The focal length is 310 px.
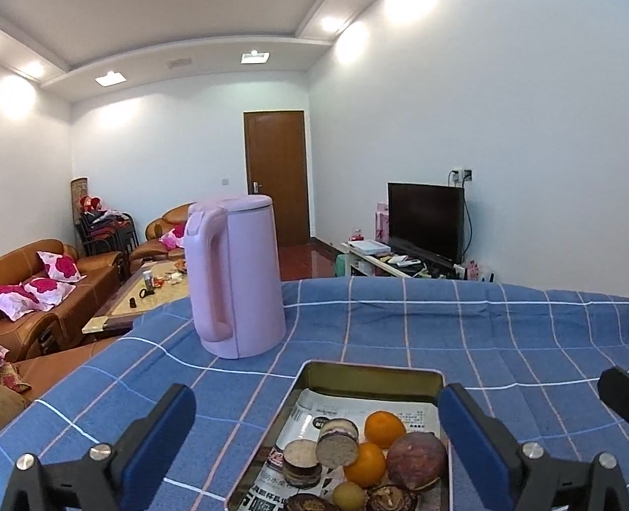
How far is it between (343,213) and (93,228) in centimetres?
312.5

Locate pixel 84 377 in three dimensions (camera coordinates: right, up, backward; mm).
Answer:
(-300, -145, -290)

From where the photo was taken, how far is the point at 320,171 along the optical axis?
4.13 metres

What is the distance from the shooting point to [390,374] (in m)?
0.30

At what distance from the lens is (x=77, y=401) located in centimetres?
25.1

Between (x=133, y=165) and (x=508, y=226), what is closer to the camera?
(x=508, y=226)

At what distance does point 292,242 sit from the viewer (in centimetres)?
462.2

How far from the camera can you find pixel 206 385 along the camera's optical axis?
1.127 ft

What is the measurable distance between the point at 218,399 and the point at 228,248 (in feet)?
0.61

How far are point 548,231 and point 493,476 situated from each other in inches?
59.77

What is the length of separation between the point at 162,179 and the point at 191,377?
413.3cm

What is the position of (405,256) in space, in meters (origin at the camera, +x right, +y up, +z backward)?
(0.630, 0.006, -2.082)

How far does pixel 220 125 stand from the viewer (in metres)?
3.94

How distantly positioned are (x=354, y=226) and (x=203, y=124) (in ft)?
8.44

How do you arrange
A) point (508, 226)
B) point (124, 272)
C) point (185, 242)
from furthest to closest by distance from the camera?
point (124, 272) > point (508, 226) > point (185, 242)

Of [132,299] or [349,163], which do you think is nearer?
[132,299]

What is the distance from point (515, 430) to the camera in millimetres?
228

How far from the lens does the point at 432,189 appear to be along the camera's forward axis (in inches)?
69.24

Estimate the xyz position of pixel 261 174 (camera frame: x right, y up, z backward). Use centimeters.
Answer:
(-75.1, 118.1, -427.3)

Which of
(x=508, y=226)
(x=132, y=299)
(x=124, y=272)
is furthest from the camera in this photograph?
(x=124, y=272)

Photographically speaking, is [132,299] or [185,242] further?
[132,299]

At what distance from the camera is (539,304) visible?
415 mm

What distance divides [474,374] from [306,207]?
4.36m
